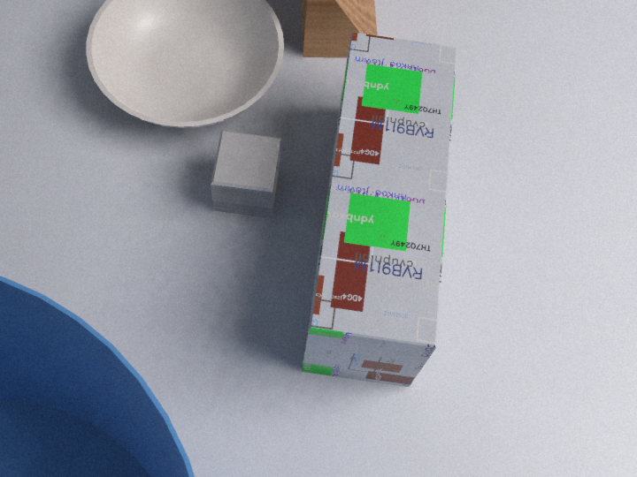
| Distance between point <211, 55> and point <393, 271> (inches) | 8.0 inches |
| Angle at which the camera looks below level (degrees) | 65 degrees |
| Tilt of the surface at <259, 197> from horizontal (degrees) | 90 degrees |
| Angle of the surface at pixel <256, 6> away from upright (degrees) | 28 degrees |
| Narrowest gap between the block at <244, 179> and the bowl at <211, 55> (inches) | 0.3 inches |
